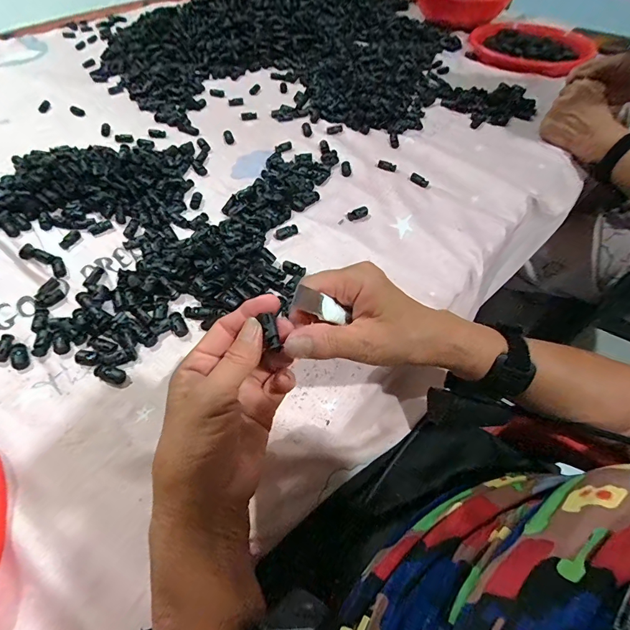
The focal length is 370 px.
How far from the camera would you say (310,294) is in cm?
24.8

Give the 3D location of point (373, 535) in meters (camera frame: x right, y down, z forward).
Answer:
(0.050, 0.188, 0.314)

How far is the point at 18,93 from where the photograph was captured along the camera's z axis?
0.653 meters

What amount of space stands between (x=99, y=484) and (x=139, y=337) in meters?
0.135

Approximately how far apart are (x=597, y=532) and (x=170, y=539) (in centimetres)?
22.7

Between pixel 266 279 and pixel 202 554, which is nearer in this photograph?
pixel 202 554

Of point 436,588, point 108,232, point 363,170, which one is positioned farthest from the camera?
point 363,170

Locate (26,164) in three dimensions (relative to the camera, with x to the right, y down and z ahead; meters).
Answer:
(-0.411, -0.215, 0.524)

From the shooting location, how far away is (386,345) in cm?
25.5

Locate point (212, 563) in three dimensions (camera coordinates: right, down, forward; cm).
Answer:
(-5.6, 13.6, 20.2)

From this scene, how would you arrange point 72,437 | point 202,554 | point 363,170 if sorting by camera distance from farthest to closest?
point 363,170, point 72,437, point 202,554

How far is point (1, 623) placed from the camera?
9.35 inches

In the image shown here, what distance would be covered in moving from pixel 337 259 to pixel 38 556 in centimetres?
37.3

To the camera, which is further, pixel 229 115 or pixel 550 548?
pixel 229 115

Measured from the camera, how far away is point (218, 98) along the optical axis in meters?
0.661

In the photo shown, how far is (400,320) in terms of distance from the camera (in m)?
0.260

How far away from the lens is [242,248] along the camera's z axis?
0.426 metres

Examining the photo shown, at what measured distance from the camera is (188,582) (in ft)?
0.632

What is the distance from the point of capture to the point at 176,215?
47.4 cm

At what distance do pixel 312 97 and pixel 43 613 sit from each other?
0.722 meters

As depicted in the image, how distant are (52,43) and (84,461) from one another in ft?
2.999

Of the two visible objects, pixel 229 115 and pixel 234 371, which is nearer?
pixel 234 371

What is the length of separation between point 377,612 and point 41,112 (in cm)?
83.2
